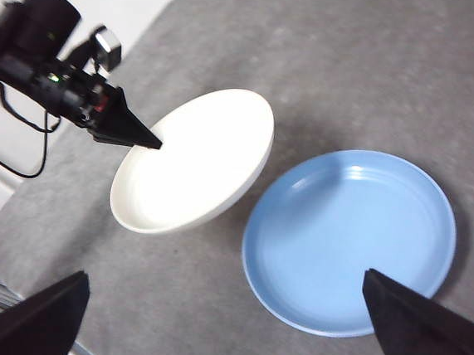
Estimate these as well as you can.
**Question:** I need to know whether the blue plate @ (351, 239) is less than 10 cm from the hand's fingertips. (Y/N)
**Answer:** N.

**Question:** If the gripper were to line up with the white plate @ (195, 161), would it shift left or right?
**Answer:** Left.

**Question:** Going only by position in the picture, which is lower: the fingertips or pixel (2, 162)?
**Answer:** The fingertips.

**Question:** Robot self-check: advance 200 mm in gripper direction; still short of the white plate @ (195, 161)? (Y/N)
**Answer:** Y.

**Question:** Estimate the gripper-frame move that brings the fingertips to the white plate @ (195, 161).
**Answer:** Left by 3.5 cm, down by 5.1 cm and forward by 31.1 cm.

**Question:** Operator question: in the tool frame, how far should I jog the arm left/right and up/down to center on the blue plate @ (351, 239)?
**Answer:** Right by 12.5 cm and down by 10.8 cm.

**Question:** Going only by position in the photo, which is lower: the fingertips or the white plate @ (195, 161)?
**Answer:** The fingertips.

